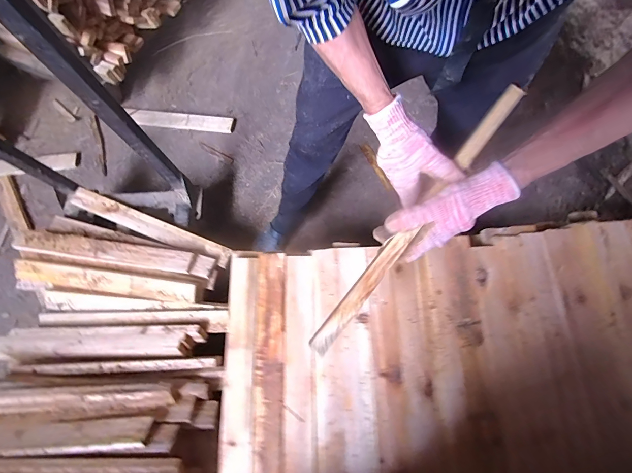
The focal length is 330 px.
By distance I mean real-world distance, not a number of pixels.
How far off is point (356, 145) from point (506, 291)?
29.00 inches

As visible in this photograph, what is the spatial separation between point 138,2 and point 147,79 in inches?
11.47

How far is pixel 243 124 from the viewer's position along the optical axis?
1.21 m

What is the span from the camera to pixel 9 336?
2.636ft

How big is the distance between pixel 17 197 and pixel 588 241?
5.507ft

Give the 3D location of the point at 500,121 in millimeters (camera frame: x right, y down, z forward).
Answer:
(262, -164, 467)

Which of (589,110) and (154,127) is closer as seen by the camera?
(589,110)

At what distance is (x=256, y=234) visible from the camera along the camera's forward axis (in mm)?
1083

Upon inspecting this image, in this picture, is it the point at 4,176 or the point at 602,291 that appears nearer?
the point at 602,291

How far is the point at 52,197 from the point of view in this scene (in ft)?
3.96

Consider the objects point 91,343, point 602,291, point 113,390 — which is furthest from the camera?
point 91,343

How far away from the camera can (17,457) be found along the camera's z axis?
63.6cm

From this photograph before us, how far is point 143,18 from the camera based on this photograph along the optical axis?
3.545 feet

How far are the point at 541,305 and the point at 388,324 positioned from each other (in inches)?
11.26

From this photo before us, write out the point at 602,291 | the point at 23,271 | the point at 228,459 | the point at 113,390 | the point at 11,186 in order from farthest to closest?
the point at 11,186, the point at 23,271, the point at 113,390, the point at 602,291, the point at 228,459

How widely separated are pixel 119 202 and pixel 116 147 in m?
0.39

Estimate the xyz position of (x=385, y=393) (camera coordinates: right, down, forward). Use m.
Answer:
(0.122, 0.274, 0.572)

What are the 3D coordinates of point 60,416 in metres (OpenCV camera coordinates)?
(-0.532, 0.376, 0.684)

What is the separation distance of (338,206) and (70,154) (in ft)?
3.29

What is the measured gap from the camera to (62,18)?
901 mm

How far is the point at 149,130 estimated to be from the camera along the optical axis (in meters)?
1.21

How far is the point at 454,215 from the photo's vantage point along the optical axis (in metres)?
0.38
